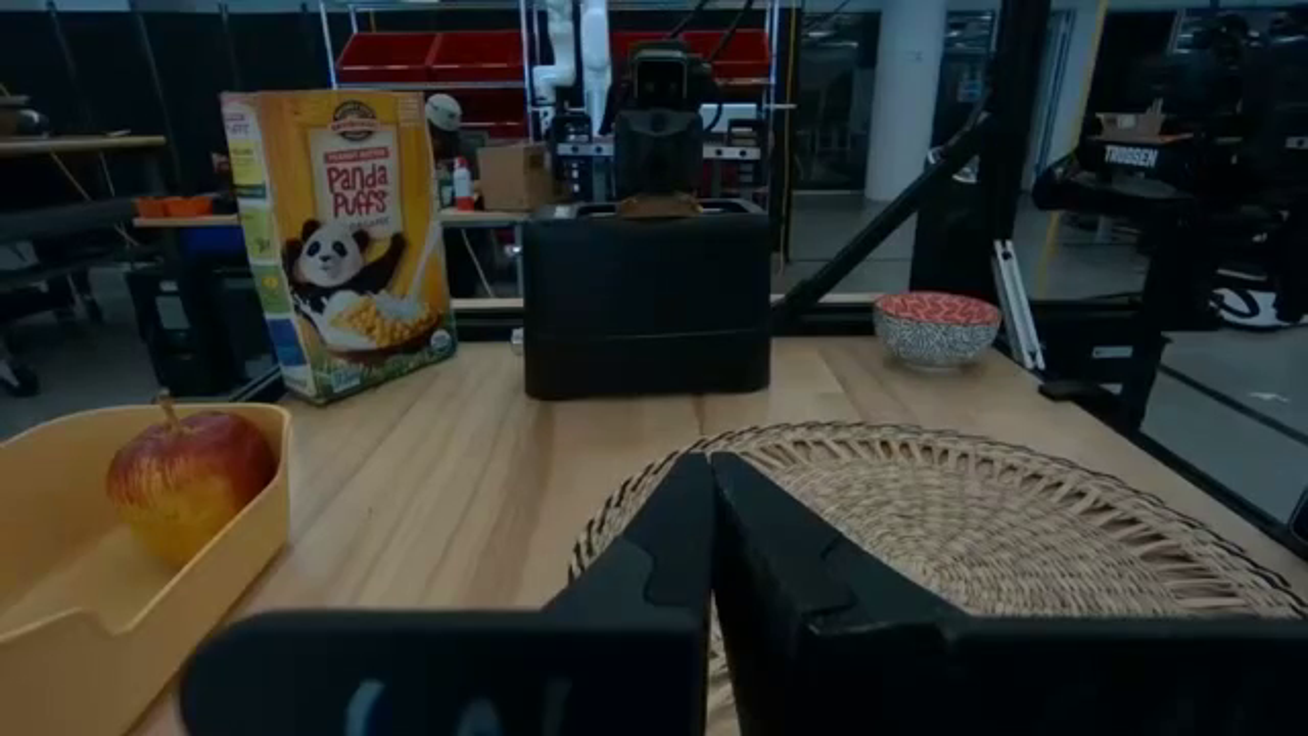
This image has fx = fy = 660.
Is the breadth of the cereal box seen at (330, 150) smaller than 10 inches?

yes

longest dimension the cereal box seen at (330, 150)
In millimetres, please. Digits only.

256

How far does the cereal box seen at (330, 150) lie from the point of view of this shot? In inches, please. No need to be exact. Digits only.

22

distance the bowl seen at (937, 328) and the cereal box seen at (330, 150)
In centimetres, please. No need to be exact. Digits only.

56

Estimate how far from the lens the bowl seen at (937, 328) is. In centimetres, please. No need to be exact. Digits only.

62

